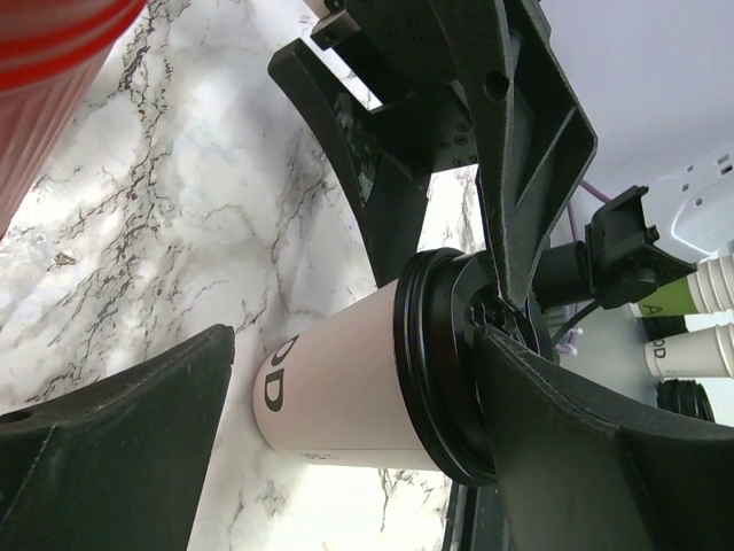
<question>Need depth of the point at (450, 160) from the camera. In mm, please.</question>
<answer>231</answer>
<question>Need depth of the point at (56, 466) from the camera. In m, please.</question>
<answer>0.067</answer>
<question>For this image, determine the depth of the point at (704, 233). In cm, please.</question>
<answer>34.6</answer>
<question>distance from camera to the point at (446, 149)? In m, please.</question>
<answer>0.224</answer>
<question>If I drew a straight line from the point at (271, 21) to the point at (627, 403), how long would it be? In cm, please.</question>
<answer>31.1</answer>
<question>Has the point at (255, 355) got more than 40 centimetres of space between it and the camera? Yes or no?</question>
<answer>No</answer>
